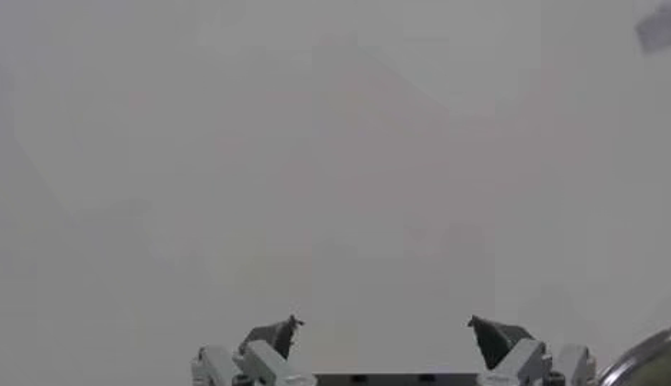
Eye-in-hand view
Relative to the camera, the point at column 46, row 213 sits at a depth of 57.2 cm.
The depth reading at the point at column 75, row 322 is 56.7 cm.
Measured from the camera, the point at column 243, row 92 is 59.2 cm away.
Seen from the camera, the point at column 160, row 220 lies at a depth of 57.7 cm.
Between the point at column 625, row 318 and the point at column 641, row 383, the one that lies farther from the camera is the point at column 625, row 318.
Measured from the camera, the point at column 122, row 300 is 57.0 cm away.
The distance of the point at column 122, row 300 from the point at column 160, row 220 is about 10.6 cm.
